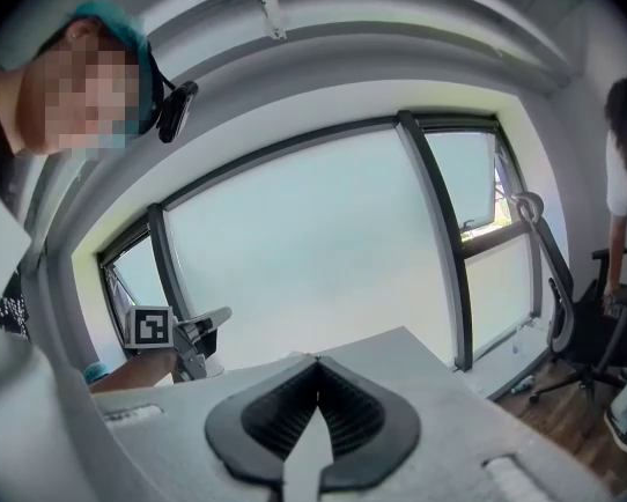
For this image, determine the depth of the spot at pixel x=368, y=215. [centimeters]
approximately 92.5 centimeters
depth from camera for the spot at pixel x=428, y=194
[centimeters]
approximately 86.3 centimeters
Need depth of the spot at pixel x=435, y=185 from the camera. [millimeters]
approximately 805 millimeters
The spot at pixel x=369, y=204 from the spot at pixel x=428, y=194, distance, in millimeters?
approximately 347 millimeters
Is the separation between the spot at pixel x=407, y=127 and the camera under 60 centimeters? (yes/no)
no
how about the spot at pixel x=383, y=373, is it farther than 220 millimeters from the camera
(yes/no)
yes
